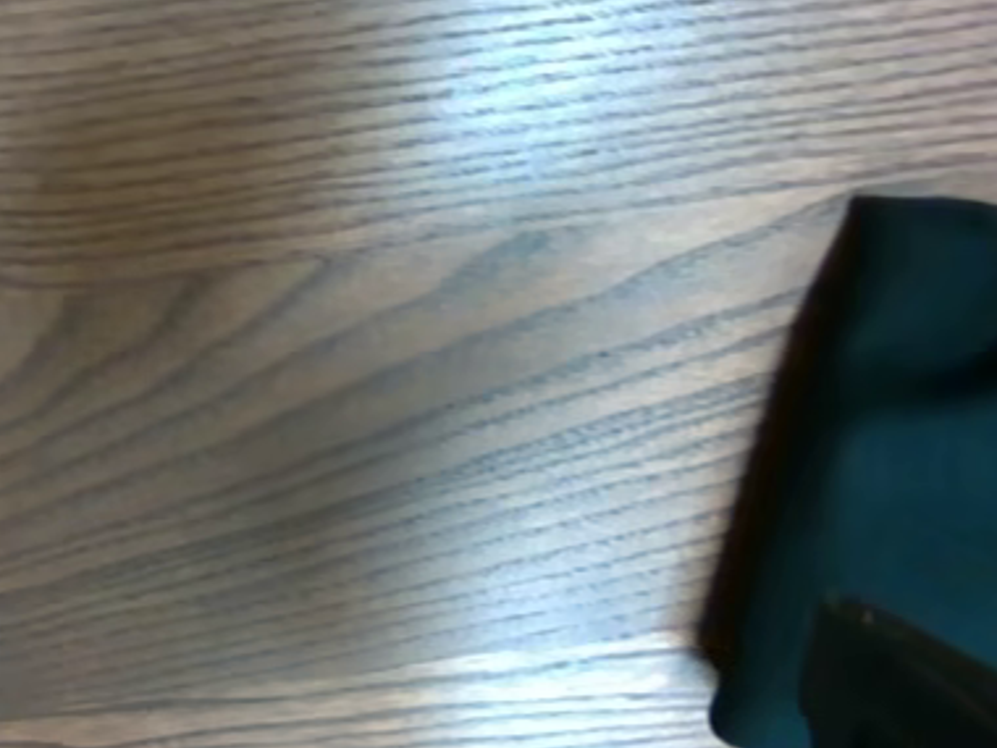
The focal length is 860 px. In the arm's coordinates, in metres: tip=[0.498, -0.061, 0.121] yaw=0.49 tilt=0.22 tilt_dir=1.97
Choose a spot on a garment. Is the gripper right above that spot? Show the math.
Garment: pixel (995, 468)
Going straight down, the gripper lands at: (389, 341)
Error right in the picture ≈ 0.161 m
Error up in the picture ≈ -0.034 m
Picture right, in the arm's axes = (cos(yaw), sin(yaw)) = (cos(0.49), sin(0.49)) = (0.882, 0.471)
Picture up, in the arm's axes = (-sin(yaw), cos(yaw)) = (-0.471, 0.882)
Move = error right × picture right + error up × picture up = 0.161 × (0.882, 0.471) + (-0.034) × (-0.471, 0.882) = (0.158, 0.046) m
New position = tip + move = (0.498, -0.061) + (0.158, 0.046) = (0.656, -0.015) m
Length of the move = √(0.158² + 0.046²) = 0.165 m
Lined up (within 0.02 m)? 0.165 ≥ 0.02, so no
